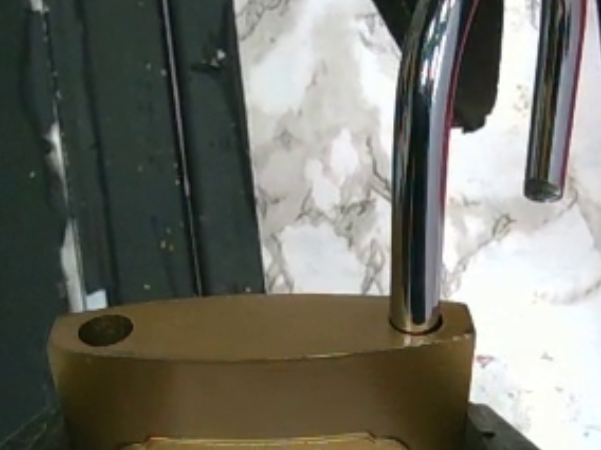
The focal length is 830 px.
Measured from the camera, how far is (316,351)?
12.3 centimetres

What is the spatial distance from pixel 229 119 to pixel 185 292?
0.093 m

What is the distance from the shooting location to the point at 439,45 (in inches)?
4.36

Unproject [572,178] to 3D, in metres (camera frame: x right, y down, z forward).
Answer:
(0.135, -0.023, 0.415)

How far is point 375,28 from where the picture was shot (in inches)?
16.77

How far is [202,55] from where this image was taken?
440 millimetres

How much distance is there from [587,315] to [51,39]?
31.0cm

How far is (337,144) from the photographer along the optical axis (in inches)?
16.88

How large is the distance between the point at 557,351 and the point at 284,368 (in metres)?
0.325

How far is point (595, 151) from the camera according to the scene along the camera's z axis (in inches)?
16.28

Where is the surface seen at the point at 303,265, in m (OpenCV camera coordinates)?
(0.002, 0.021, 0.431)

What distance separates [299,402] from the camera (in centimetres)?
12.6

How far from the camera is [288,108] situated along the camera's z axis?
43.1cm

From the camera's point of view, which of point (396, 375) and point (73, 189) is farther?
point (73, 189)

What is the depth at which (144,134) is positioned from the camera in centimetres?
44.1

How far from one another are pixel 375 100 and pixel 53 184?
6.84 inches

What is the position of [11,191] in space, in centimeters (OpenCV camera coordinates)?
(-15.4, -1.8, 44.6)

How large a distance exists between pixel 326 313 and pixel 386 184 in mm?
299

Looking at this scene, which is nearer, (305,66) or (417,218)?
(417,218)

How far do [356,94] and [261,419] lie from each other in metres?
0.317

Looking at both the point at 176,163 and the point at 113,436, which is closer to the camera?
the point at 113,436
